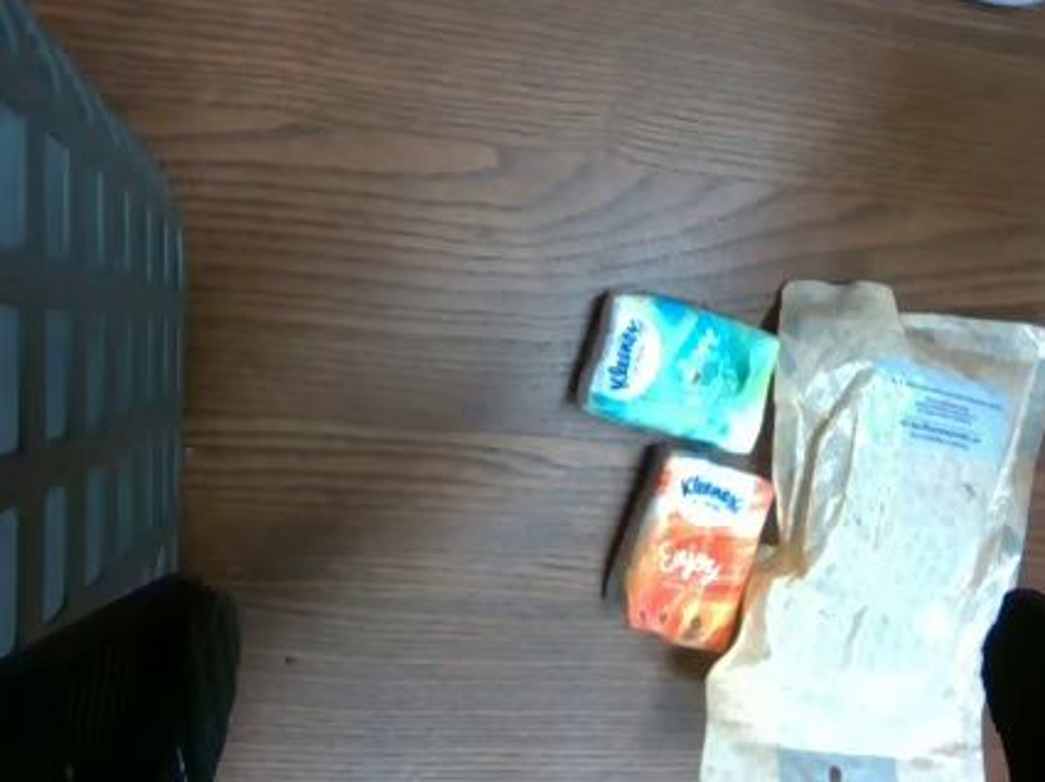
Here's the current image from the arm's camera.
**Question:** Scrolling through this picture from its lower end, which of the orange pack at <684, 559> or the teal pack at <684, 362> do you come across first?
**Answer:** the orange pack

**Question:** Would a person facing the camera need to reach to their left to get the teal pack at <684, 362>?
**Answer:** yes

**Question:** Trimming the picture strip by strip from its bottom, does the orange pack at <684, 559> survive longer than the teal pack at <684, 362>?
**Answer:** no

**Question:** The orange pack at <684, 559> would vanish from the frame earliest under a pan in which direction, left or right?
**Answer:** left

